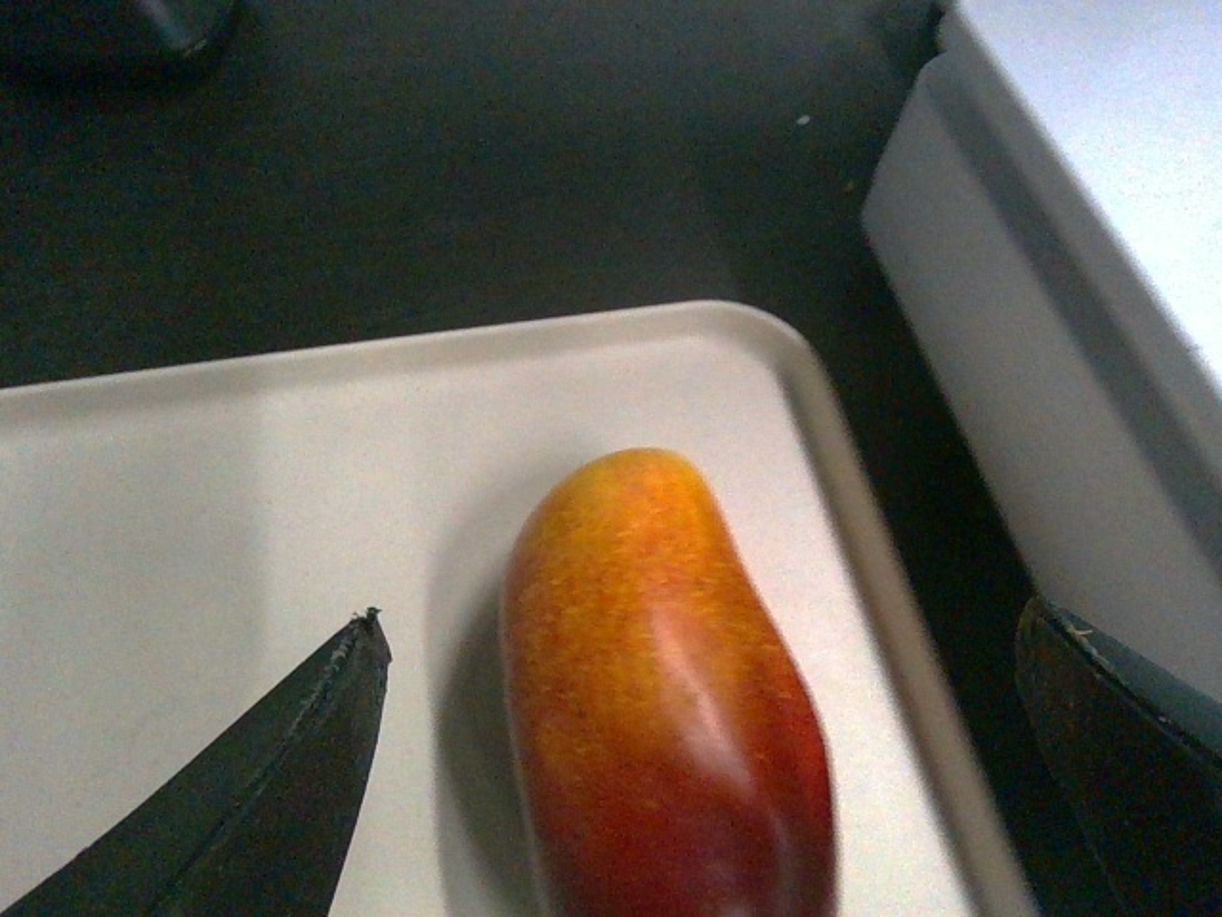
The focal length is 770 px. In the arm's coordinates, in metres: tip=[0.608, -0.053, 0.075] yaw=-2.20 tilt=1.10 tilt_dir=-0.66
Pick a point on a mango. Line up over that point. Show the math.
Mango: pixel (659, 705)
Going straight down, the gripper lands at: (676, 717)
Error right in the image ≈ -0.003 m
Error up in the image ≈ 0.002 m
Image right, in the arm's axes = (cos(yaw), sin(yaw)) = (cos(-2.20), sin(-2.20)) = (-0.589, -0.808)
Image up, in the arm's axes = (-sin(yaw), cos(yaw)) = (0.808, -0.589)
Move = error right · image right + error up · image up = -0.003 · (-0.589, -0.808) + 0.002 · (0.808, -0.589) = (0.003, 0.001) m
Target = tip + move = (0.608, -0.053) + (0.003, 0.001) = (0.611, -0.052) m
Distance to move = √(0.003² + 0.001²) = 0.003 m
Already lined up (within 0.02 m)? 0.003 < 0.02, so yes
